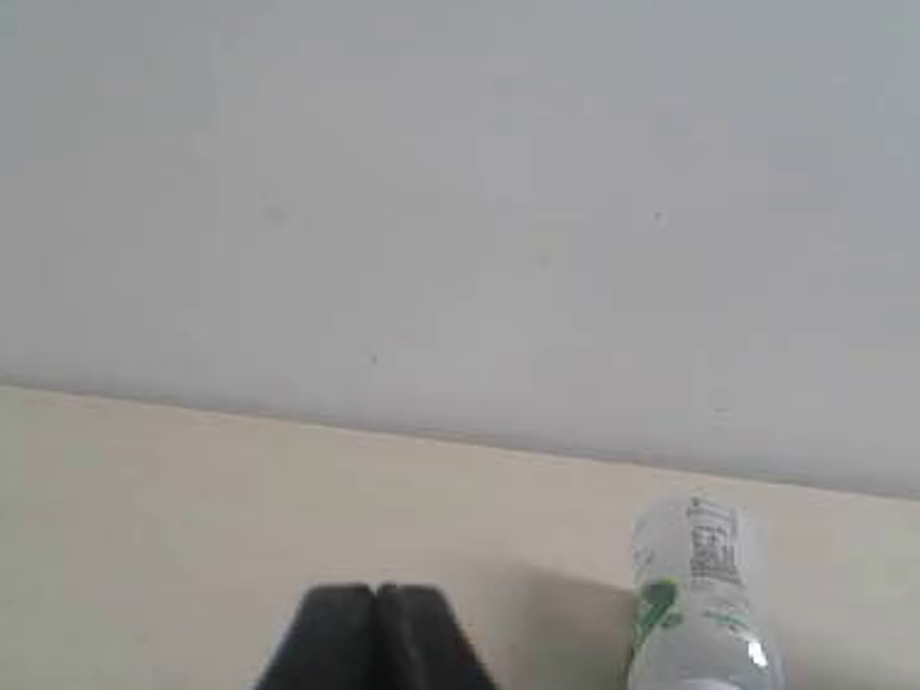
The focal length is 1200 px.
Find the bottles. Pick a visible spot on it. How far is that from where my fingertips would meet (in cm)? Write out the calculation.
Where the fingertips would meet: at (389, 675), depth: about 12.0 cm
Bottles: at (701, 642), depth: about 46.9 cm
Forward = object depth - fingertip depth = 46.9 - 12.0 = 34.9 cm
Right of the fingertips: about 12.6 cm
Down from the fingertips: about 8.0 cm
Straight-line distance = sqrt(forward^2 + right^2 + down^2) = sqrt(34.9^2 + 12.6^2 + 8.0^2) = 38.0 cm
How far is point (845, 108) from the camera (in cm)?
71.5
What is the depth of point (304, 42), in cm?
64.4
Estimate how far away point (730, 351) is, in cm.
77.6
